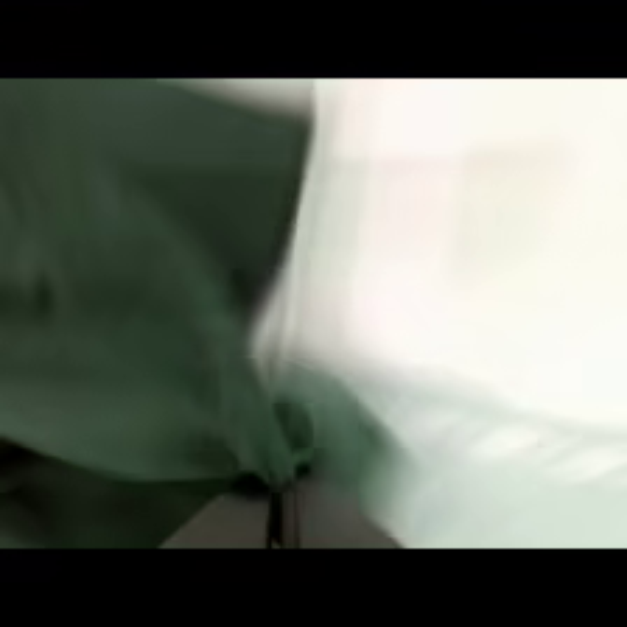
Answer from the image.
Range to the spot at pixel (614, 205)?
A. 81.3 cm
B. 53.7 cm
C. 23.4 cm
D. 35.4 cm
C.
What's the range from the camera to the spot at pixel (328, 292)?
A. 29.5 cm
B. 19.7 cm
A.
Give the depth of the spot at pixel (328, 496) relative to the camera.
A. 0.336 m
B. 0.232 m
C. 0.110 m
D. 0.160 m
D.
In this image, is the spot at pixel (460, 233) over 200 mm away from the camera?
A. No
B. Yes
B.
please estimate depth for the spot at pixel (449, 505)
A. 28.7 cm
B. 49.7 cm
A.
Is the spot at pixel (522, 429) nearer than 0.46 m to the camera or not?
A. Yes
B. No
A.
